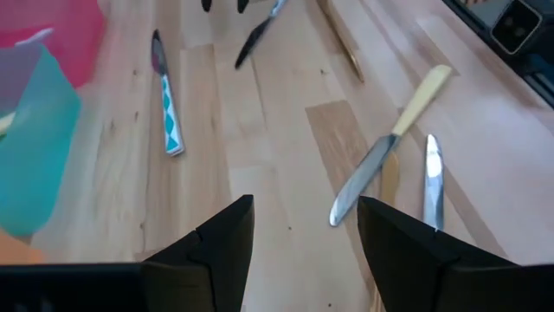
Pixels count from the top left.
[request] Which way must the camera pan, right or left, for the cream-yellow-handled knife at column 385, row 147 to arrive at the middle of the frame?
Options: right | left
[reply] right
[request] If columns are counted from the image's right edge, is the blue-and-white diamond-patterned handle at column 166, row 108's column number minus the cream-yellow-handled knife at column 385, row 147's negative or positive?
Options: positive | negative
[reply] positive
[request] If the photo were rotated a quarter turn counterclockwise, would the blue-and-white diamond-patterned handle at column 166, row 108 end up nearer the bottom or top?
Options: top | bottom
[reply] bottom
